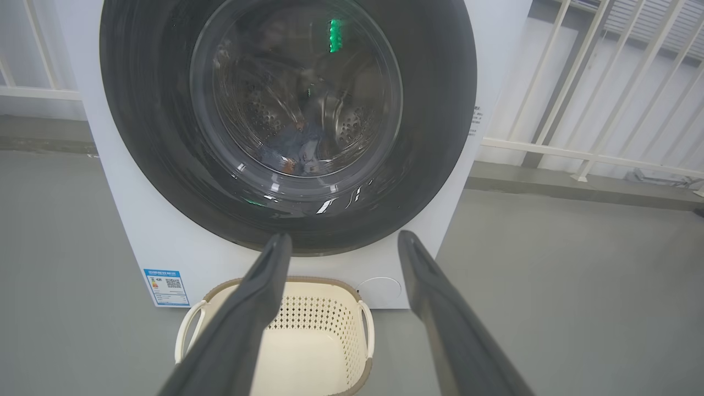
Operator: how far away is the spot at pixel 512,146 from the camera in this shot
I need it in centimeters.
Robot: Approximately 140.5 cm.
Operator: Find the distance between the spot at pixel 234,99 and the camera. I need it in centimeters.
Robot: Roughly 39.7 cm from the viewpoint.
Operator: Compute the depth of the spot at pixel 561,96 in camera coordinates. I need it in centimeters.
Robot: 129.7 cm from the camera.
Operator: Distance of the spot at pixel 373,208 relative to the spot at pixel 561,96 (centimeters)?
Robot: About 142.8 cm apart.
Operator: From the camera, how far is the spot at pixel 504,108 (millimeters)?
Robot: It's 1315 mm away.
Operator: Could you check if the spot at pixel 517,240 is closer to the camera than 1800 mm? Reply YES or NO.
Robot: YES.
